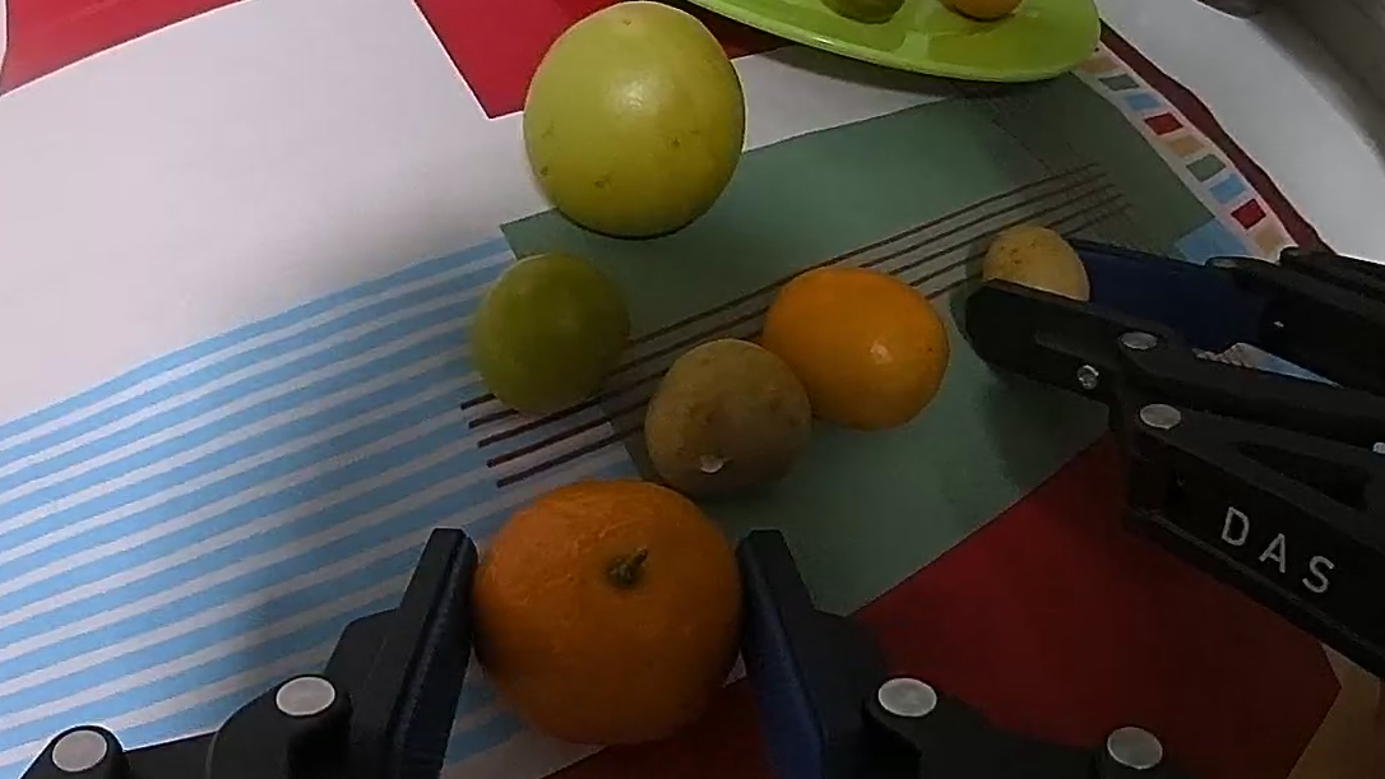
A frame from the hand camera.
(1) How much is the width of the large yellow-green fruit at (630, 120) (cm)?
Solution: 4.6
